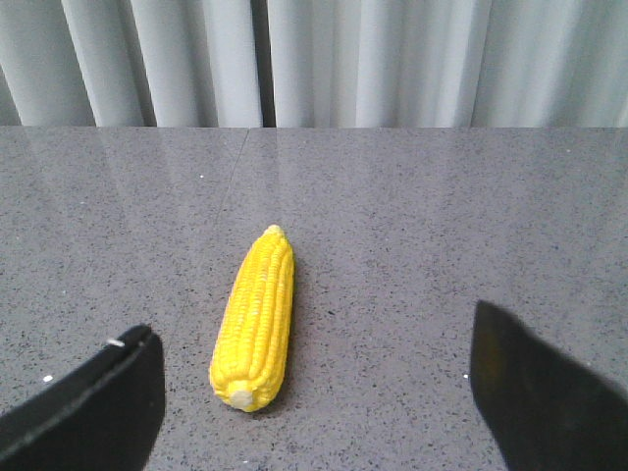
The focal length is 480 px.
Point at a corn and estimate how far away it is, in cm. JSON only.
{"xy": [247, 367], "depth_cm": 29.9}
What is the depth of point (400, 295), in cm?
41.2
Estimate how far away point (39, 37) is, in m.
0.652
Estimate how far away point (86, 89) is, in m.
0.696
